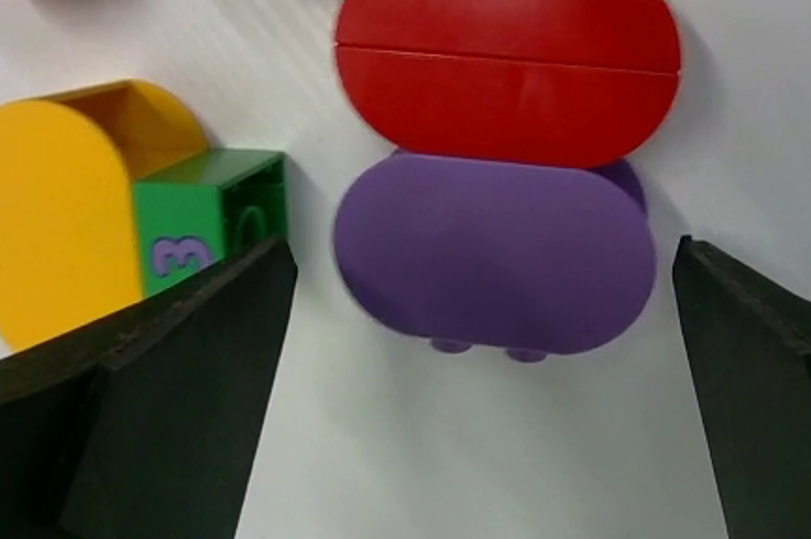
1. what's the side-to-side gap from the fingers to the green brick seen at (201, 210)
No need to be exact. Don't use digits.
Left six centimetres
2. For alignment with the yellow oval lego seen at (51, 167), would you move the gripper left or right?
Left
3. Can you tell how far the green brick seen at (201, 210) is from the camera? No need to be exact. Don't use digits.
Fifteen centimetres
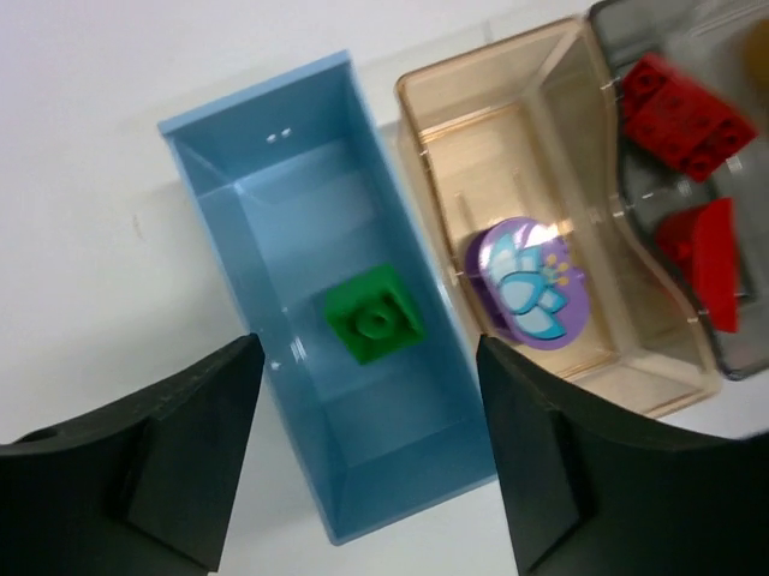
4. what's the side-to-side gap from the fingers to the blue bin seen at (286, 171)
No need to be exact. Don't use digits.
Left four centimetres
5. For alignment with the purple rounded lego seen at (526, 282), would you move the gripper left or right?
Right
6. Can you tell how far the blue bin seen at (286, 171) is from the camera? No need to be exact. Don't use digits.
Twenty-four centimetres
